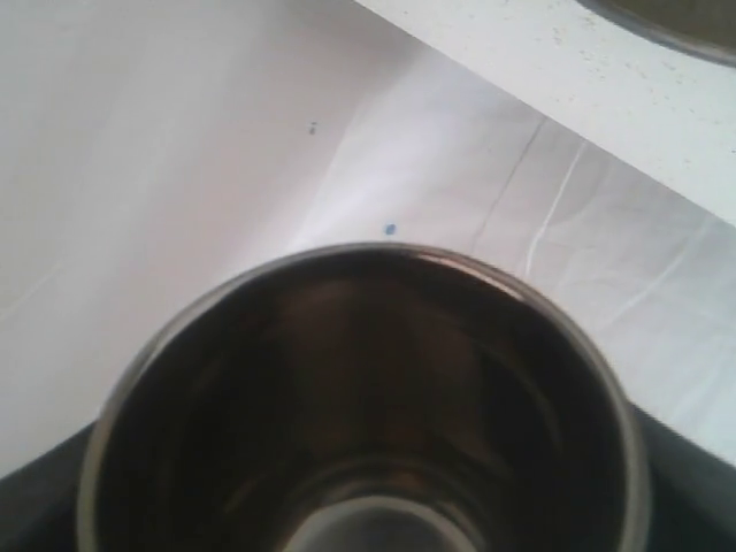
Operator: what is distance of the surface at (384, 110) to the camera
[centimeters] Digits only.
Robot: 53.3
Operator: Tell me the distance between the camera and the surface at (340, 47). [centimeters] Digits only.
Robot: 52.5
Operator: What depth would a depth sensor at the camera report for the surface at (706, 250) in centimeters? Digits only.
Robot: 59.8
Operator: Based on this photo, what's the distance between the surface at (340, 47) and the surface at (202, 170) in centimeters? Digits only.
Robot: 17.0
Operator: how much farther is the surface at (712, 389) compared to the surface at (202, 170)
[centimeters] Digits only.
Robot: 9.3
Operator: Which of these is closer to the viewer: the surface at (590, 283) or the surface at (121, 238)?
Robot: surface at (121, 238)
